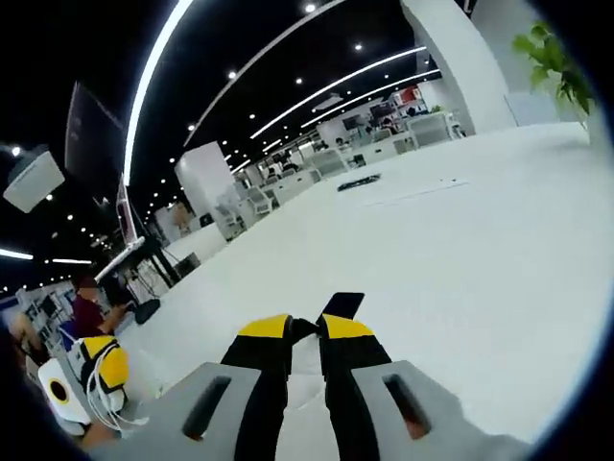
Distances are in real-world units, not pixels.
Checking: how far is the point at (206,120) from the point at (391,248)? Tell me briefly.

They're about 4.572 m apart.

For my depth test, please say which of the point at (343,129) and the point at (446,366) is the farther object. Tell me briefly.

I think the point at (343,129).

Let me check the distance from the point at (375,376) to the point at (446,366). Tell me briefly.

roughly 0.080 m

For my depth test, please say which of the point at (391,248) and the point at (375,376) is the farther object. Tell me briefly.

The farther one is the point at (391,248).

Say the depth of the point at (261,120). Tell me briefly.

About 4.697 m.

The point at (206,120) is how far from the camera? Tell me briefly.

3.498 m or so.

